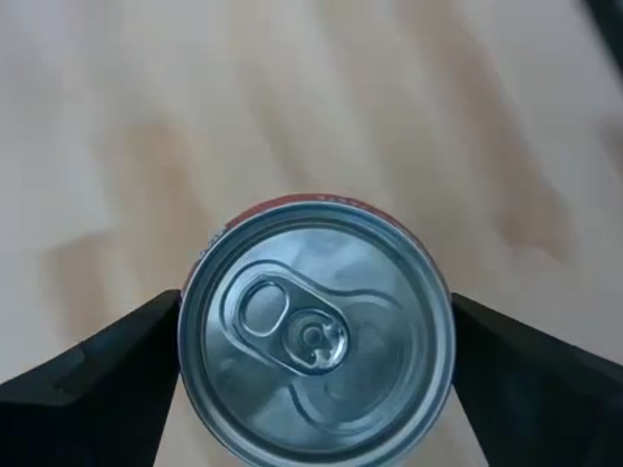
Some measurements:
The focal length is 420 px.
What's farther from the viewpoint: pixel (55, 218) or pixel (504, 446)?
pixel (55, 218)
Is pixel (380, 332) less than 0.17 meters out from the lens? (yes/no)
yes
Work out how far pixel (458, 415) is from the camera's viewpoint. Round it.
0.21 meters
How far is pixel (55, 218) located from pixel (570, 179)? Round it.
0.26 meters
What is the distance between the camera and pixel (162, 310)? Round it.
0.09 meters
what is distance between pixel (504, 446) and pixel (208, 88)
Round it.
0.20 meters
